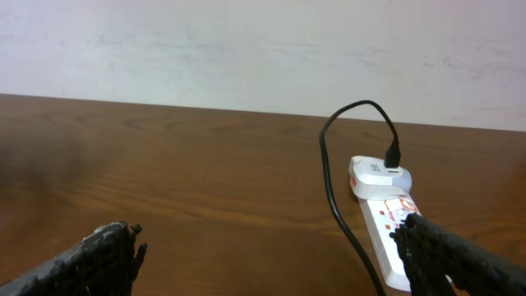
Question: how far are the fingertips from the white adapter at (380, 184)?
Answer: Straight-line range from the fingertips to the white adapter at (380, 184): 10in.

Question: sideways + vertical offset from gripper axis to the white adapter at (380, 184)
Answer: The in-plane displacement from the gripper axis to the white adapter at (380, 184) amounts to 6in right and 4in down.

